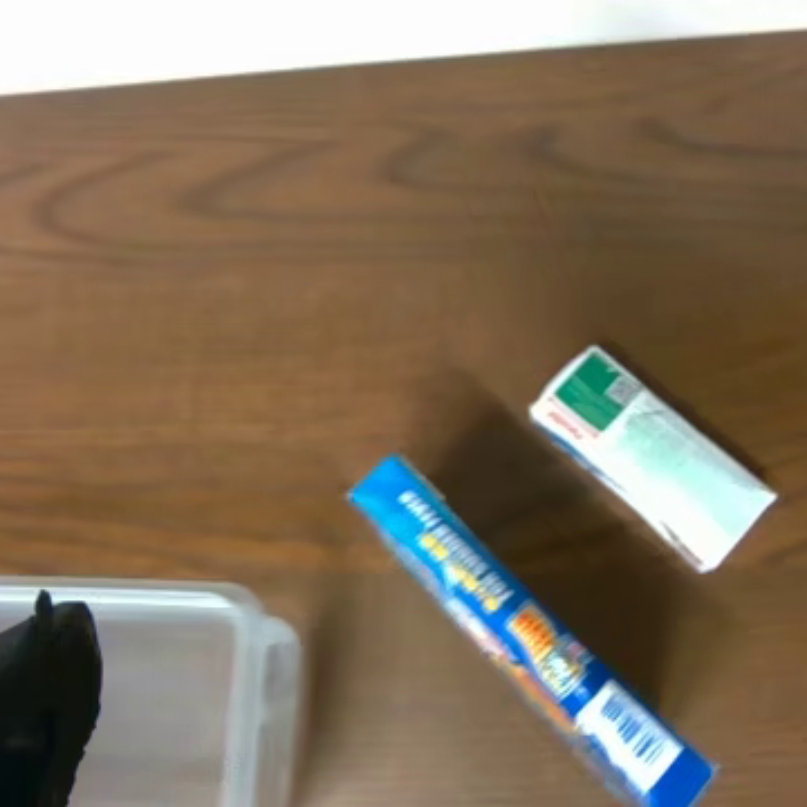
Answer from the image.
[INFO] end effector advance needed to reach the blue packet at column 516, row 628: 14.1 cm.
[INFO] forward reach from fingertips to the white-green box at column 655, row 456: 24.7 cm.
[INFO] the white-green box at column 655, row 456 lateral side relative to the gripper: Right.
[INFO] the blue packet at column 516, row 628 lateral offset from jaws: 2.2 cm to the right.
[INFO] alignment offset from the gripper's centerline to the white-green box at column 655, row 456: 9.8 cm to the right / 10.4 cm down.
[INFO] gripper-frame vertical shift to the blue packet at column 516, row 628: 12.0 cm down.
